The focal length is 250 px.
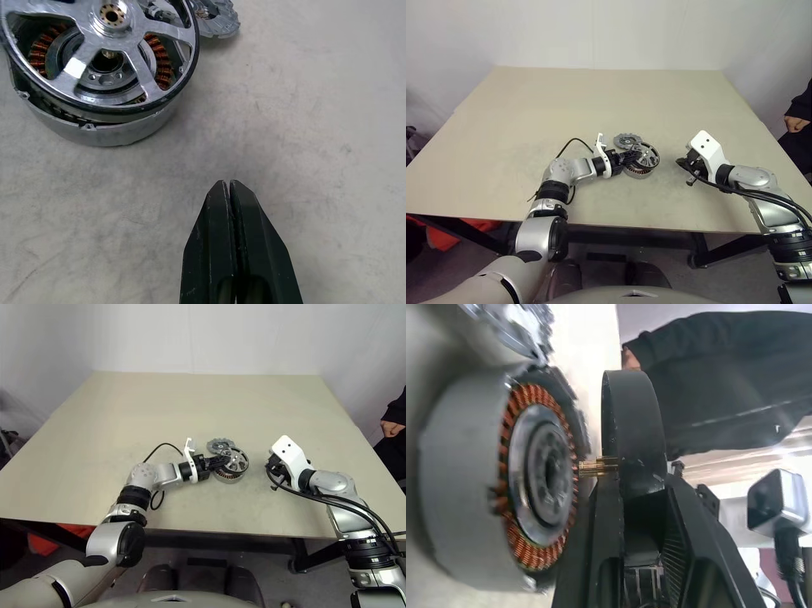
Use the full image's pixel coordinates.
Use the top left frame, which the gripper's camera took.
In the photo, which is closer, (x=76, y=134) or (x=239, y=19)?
(x=76, y=134)

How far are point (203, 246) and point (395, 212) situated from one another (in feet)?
0.527

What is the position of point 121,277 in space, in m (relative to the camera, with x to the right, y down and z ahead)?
(-0.032, 0.052, 0.103)

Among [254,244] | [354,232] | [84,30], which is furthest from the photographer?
[354,232]

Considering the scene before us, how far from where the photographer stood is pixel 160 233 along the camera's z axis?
114 mm

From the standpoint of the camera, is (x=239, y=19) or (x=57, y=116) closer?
(x=57, y=116)

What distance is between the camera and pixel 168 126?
0.446 feet

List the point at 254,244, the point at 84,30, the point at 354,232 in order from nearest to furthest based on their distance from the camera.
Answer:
1. the point at 254,244
2. the point at 84,30
3. the point at 354,232

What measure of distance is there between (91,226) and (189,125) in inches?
2.78

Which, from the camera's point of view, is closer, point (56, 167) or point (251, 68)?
point (56, 167)

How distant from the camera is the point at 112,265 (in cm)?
10.4

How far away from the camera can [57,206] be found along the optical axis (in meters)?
0.107

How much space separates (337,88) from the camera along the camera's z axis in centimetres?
19.3

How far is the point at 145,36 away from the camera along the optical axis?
110mm

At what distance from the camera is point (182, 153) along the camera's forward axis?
133 millimetres

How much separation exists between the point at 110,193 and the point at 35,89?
0.052 metres

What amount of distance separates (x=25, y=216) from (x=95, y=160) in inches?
1.41

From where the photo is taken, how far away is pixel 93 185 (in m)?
0.114

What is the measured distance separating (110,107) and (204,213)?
0.055 m

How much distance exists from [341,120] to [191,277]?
6.64 inches

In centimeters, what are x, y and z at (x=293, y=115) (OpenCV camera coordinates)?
(6.3, -2.5, 16.8)

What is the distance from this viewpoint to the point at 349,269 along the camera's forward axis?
0.444 ft

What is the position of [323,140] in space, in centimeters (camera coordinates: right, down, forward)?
(8.4, -0.8, 16.8)
